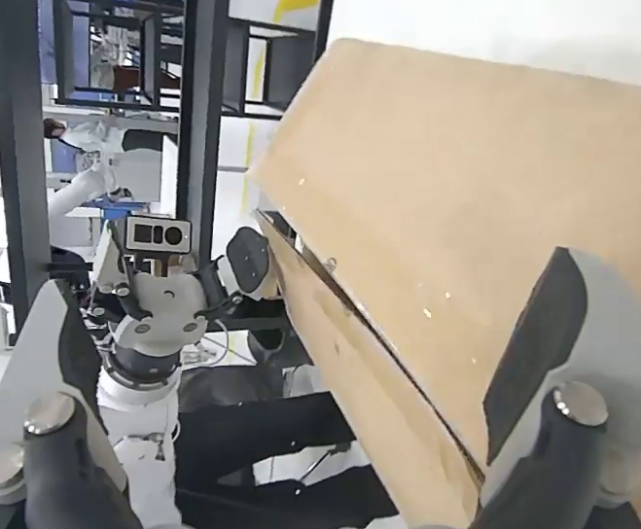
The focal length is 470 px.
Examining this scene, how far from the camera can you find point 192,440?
3.280 feet

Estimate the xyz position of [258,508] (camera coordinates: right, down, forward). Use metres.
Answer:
(-0.131, 0.499, 0.982)

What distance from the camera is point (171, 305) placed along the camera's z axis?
373 mm

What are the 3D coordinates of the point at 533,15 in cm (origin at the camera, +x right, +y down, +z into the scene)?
(17.0, -19.7, 35.6)

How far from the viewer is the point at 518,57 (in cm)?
37.3

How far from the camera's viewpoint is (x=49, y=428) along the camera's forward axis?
0.080 metres

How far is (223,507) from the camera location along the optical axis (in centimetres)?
95.3

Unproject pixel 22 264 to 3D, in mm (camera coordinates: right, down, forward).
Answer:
(-519, 6, 810)

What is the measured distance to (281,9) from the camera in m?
2.172

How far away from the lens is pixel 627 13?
0.284 m

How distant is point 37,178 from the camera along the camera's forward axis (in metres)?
0.931

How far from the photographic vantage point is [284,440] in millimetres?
1086
